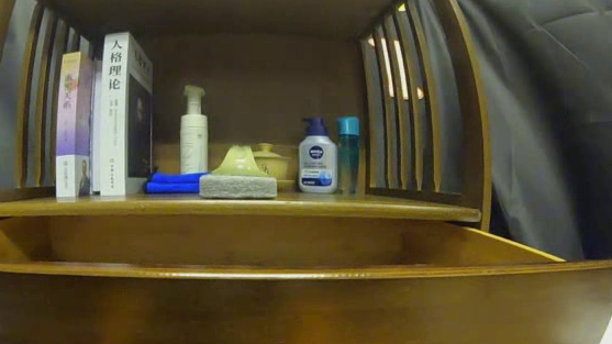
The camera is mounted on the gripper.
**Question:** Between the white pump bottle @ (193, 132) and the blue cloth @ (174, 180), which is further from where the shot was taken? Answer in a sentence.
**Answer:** Between the blue cloth @ (174, 180) and the white pump bottle @ (193, 132), the one lying at greater depth is the white pump bottle.

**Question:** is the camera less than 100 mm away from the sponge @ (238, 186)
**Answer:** Nope.

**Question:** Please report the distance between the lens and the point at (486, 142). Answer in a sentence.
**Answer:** From the viewpoint of this photo, the point at (486, 142) is 338 mm away.

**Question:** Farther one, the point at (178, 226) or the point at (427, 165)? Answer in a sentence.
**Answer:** Of the point at (178, 226) and the point at (427, 165), the one with the larger depth is the point at (427, 165).

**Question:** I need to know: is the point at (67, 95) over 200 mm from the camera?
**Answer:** Yep.

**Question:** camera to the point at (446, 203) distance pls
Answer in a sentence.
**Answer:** Looking through the camera, the point at (446, 203) is about 409 mm away.

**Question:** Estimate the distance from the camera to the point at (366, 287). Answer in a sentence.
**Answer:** From where the picture was taken, the point at (366, 287) is about 137 mm away.

